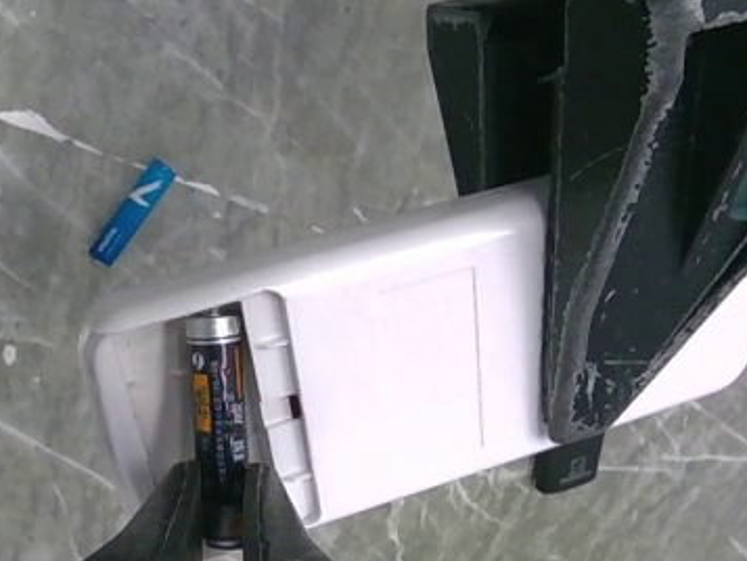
### In a horizontally flipped print of this photo, which half, right or left, should you tell a friend to check for the dark battery at [210, 331]?
Right.

### A horizontal line sweeps up the photo from the bottom edge. Which of the blue battery at [155, 181] or the dark battery at [210, 331] does it touch first?
The dark battery.

### Suppose another picture is butted against this photo's right edge. Is the blue battery at [155, 181] nearer that shared border than the opposite edge?
No.

### If this image were displayed mirrored, would the dark battery at [210, 331] show up on the left or right half?
Right.

